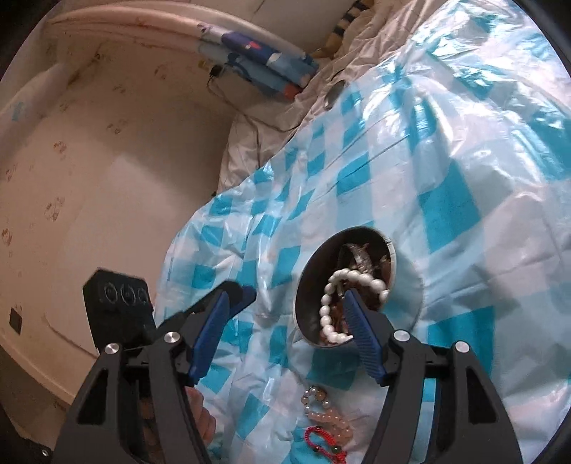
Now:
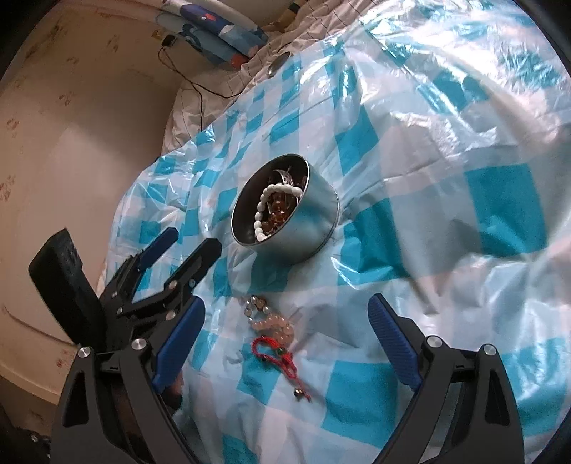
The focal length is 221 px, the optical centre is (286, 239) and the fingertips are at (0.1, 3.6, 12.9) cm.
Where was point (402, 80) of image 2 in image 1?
[493, 122]
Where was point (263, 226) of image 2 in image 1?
[331, 312]
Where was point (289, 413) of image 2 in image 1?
out of view
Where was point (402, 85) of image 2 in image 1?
[495, 130]
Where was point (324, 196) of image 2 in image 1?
[406, 282]
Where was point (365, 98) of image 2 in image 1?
[454, 148]
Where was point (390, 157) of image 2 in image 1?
[497, 248]
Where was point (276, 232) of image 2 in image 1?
[349, 339]
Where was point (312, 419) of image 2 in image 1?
out of view
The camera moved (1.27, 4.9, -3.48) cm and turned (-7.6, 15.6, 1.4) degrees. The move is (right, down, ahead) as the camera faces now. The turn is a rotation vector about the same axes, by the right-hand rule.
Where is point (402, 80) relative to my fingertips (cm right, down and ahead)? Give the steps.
Same point in image 1: (493, 122)
Lens distortion: too large to triangulate
Depth ≈ 15.2 cm
Right of the camera ≈ 11.5 cm
Down from the camera ≈ -15.8 cm
Offset = (right, down, depth) − fingertips = (11.5, -15.8, 15.2) − (0.1, 3.6, 12.9) = (11.4, -19.4, 2.3) cm
Between the fingers? no
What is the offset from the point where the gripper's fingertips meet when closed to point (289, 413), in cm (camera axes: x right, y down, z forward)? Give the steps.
Same point in image 1: out of view, so can't triangulate
Depth ≈ 13.7 cm
Right of the camera ≈ 0.3 cm
Down from the camera ≈ 14.1 cm
Offset = (right, down, depth) − fingertips = (0.3, 14.1, 13.7) − (0.1, 3.6, 12.9) = (0.2, 10.5, 0.8) cm
Between the fingers? no
